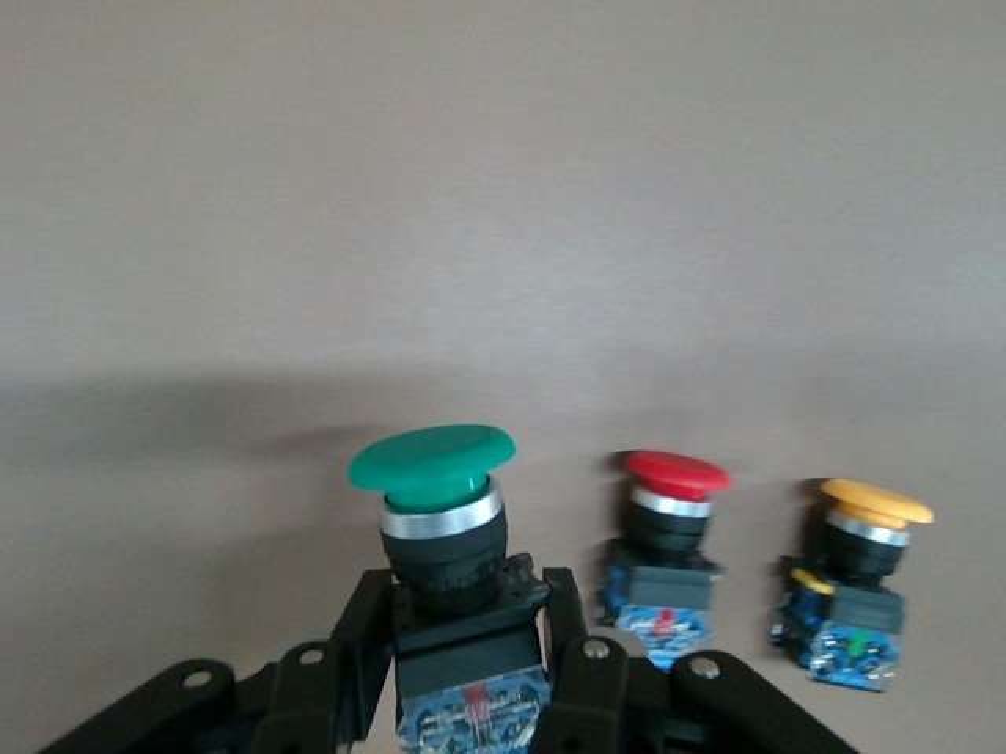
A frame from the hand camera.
- Consider two statements: the green-capped button near [428, 470] is to the right of the red-capped button near [671, 475], and the green-capped button near [428, 470] is to the left of the red-capped button near [671, 475]. Which statement holds, the first claim or the second claim?
Options: the second claim | the first claim
- the second claim
- Pulled directly away from the camera, would the red-capped button near [671, 475] lead the way ahead of the green-capped button near [428, 470]?
Options: no | yes
- yes
- If two balls were rolled at equal speed straight from the camera, one to the green-capped button near [428, 470] and one to the red-capped button near [671, 475], which object would be hit later, the red-capped button near [671, 475] or the green-capped button near [428, 470]?
Options: the green-capped button | the red-capped button
- the red-capped button
- If you stood in front of the camera looking at it, would the red-capped button near [671, 475] be on your right?
Options: yes | no
- no
